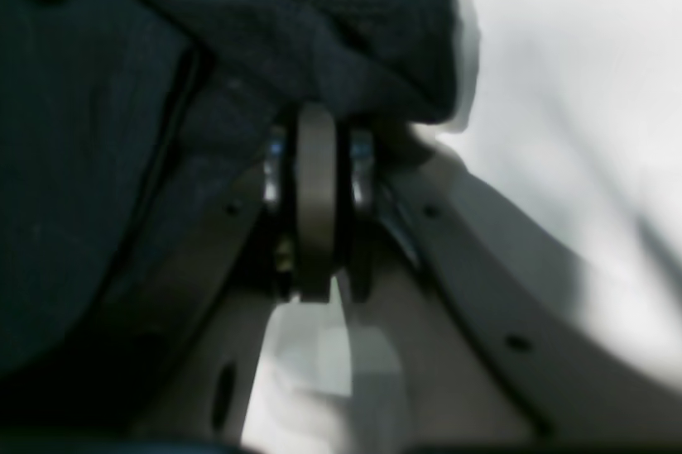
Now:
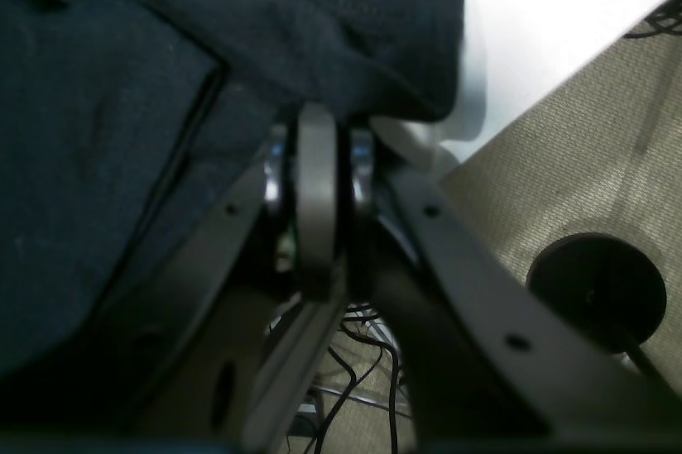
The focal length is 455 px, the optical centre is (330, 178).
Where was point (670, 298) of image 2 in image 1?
out of view
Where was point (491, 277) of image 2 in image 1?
on the gripper
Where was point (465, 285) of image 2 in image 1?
on the gripper
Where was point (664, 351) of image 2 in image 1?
out of view
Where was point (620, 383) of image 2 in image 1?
on the gripper
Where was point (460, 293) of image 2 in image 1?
on the gripper
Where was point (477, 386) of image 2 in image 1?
on the gripper
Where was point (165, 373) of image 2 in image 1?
on the gripper
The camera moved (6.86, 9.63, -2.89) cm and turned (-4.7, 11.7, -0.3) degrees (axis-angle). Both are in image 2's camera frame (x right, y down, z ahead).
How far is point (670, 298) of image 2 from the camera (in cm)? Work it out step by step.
In image 1: out of view, so can't triangulate
Depth by eye ≈ 76.6 cm
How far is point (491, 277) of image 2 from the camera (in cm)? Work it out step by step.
In image 1: it moves with the camera, so can't triangulate
Depth by eye ≈ 6.8 cm
